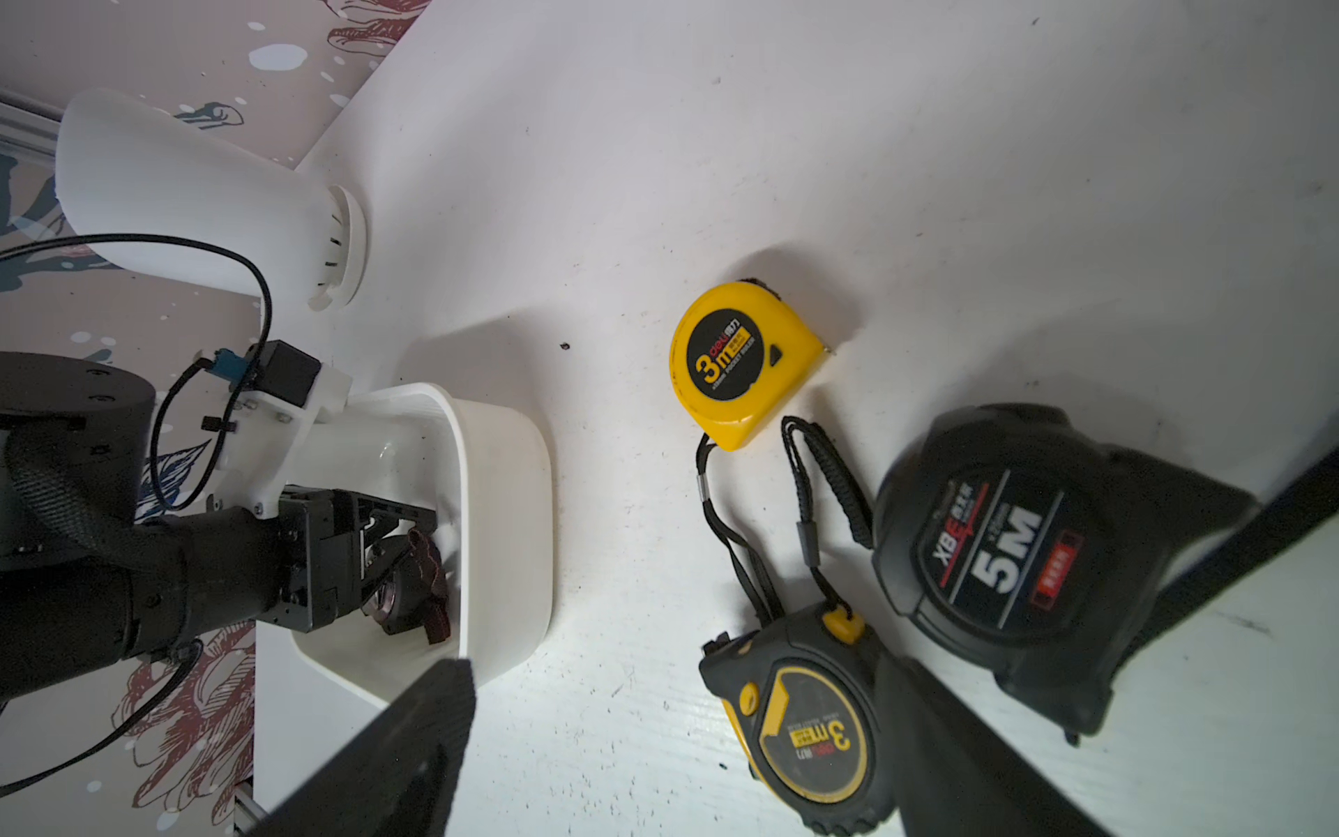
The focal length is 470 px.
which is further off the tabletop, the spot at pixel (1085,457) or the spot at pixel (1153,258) spot at pixel (1085,457)
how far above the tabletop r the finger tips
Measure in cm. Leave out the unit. 11.4
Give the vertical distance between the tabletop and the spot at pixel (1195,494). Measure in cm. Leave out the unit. 3.3
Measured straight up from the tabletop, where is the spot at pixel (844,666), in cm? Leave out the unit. 3.3
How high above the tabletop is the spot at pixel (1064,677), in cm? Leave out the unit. 3.8
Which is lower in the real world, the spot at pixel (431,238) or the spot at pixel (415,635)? spot at pixel (431,238)
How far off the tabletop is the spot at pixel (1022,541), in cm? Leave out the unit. 4.0
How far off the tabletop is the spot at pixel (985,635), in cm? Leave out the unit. 4.0
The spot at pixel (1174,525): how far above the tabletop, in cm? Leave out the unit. 3.5
